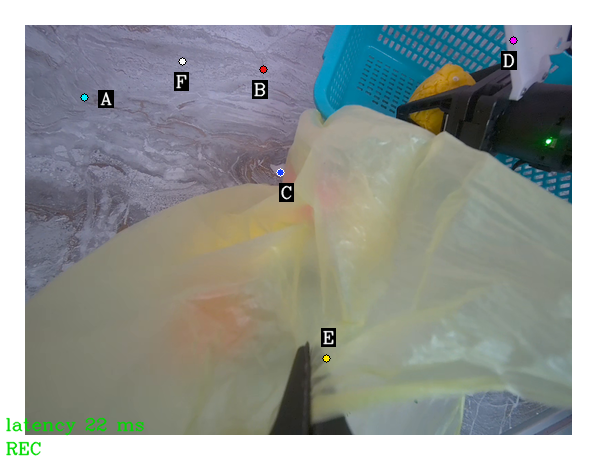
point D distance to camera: 15.8 centimeters
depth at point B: 34.2 centimeters
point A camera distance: 29.7 centimeters
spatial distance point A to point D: 44.4 centimeters
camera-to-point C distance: 31.7 centimeters
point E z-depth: 8.4 centimeters
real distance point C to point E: 26.3 centimeters
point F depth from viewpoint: 32.6 centimeters
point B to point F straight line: 11.0 centimeters
